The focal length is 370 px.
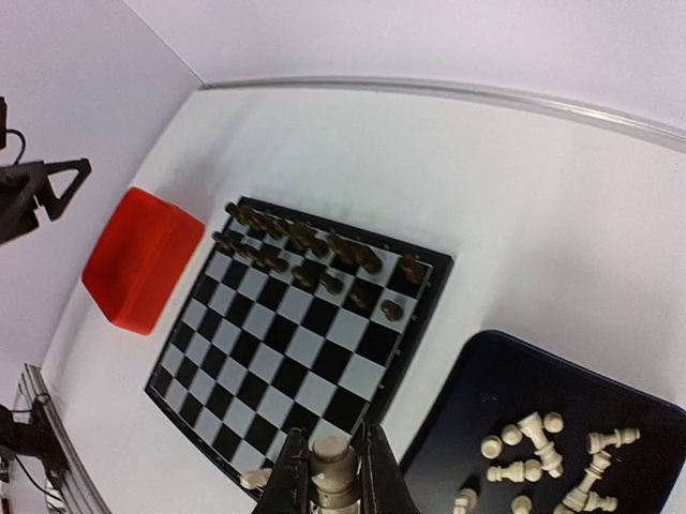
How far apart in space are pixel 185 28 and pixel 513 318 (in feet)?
2.297

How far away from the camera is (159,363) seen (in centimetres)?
41.3

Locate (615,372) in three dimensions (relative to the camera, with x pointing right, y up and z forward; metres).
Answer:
(0.220, -0.090, 0.222)

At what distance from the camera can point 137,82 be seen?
626 mm

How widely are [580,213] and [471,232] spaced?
0.351 feet

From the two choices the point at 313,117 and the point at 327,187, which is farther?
the point at 313,117

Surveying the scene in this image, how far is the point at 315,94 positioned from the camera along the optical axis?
1.672 feet

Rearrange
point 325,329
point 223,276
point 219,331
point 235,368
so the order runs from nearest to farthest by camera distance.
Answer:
point 325,329 < point 235,368 < point 219,331 < point 223,276

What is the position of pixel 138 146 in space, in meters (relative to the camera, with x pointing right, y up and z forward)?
(-0.413, 0.234, 0.676)

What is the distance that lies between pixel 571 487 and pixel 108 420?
1.872 ft

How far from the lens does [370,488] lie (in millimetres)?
67

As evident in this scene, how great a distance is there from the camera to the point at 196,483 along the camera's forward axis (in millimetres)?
339

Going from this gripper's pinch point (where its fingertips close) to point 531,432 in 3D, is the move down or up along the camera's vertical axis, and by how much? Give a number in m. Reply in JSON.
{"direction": "down", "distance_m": 0.076}

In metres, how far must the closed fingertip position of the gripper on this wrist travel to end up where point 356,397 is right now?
0.213

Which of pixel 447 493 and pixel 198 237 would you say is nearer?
pixel 447 493

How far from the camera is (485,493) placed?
230 mm

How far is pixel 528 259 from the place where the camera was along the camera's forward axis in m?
0.291

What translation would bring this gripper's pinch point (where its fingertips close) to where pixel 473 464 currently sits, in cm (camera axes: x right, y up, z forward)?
(10.8, -11.0, 15.1)

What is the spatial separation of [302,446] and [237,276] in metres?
0.343

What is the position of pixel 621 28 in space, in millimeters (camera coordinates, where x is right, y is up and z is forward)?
(267, 215, 225)

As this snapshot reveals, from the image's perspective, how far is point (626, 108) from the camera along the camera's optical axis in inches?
11.80

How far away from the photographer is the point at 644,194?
25.7 centimetres

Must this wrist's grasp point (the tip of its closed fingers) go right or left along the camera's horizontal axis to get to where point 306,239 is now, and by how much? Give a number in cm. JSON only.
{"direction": "left", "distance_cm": 2.7}

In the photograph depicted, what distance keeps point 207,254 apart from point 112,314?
169mm

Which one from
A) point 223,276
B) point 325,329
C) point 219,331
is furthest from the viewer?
point 223,276

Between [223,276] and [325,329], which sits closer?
[325,329]

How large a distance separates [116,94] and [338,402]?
2.283 feet
